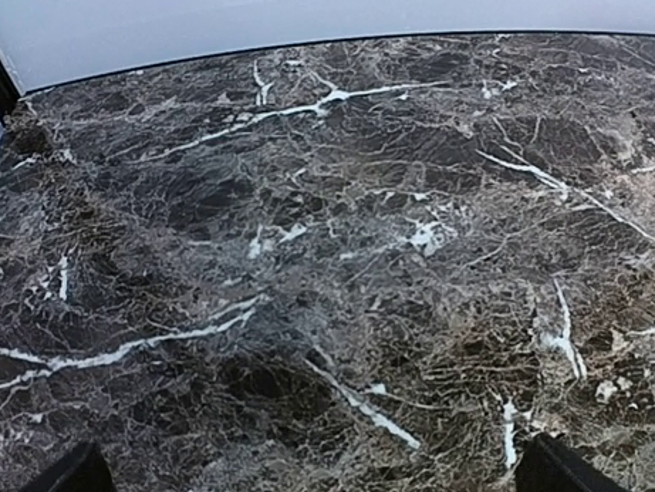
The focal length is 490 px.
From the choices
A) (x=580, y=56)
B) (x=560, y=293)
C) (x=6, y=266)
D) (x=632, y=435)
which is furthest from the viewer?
(x=580, y=56)

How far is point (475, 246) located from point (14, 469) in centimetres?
34.4

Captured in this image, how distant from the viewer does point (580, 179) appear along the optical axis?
352 millimetres

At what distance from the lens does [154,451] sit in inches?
10.21

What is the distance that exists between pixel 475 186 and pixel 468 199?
0.015m

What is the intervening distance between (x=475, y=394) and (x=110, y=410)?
22.2cm

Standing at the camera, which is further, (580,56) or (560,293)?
(580,56)

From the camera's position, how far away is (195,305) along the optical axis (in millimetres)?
312

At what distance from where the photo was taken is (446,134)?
38.4 centimetres

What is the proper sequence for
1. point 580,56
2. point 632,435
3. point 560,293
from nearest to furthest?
1. point 632,435
2. point 560,293
3. point 580,56

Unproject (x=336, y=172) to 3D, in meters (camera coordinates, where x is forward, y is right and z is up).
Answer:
(0.368, 0.007, 0.055)

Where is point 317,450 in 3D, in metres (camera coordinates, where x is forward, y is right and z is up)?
(0.258, -0.005, -0.114)

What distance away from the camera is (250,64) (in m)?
0.452

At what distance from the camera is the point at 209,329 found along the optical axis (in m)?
0.302

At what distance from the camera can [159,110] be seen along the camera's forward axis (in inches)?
16.62

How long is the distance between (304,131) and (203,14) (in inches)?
7.40

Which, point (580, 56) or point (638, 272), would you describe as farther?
point (580, 56)

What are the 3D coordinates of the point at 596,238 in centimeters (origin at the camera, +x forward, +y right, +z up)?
(32.2, 19.7, 0.3)

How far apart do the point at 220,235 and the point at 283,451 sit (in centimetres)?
15.7

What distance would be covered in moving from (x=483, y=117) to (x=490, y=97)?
29mm

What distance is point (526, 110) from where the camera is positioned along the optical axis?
398mm

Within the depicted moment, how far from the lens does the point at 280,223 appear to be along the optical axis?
345 millimetres

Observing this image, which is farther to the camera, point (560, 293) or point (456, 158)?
point (456, 158)
